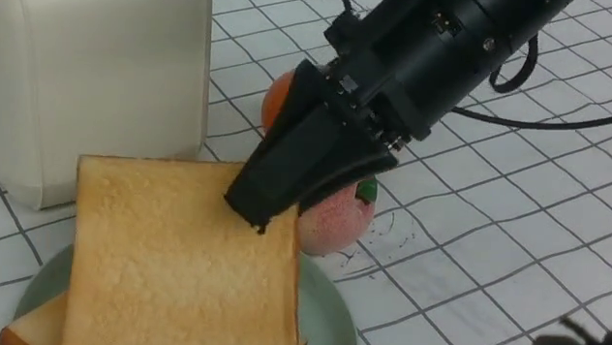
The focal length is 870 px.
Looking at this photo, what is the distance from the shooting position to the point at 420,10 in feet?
1.229

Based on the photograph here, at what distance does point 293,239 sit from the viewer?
430 millimetres

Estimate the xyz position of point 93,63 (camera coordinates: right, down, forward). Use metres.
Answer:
(-0.113, -0.058, 0.461)

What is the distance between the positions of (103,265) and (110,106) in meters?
0.110

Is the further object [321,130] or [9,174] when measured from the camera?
[9,174]

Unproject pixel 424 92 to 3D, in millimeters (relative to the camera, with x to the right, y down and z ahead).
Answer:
(50, -34, 377)

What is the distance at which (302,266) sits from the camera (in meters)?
0.513

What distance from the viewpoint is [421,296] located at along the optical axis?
22.39 inches

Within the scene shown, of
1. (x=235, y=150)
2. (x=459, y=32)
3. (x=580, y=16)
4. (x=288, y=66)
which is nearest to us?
(x=459, y=32)

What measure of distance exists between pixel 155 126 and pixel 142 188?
96 mm

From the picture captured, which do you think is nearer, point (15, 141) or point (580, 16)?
point (15, 141)

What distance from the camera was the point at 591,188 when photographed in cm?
70.0

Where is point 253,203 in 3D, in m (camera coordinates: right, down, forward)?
(-0.024, 0.014, 0.401)

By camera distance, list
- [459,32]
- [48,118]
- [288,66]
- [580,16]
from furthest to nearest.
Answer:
[580,16] → [288,66] → [48,118] → [459,32]

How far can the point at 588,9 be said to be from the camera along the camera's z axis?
90.8cm

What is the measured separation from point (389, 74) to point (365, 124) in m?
0.024

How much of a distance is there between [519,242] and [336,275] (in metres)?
0.146

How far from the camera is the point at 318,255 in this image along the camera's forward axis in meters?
0.541

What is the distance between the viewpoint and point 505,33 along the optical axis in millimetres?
381

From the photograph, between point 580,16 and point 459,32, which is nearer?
point 459,32

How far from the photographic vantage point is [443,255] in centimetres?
60.5

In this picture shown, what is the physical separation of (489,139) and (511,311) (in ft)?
0.635

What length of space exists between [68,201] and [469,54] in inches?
10.85
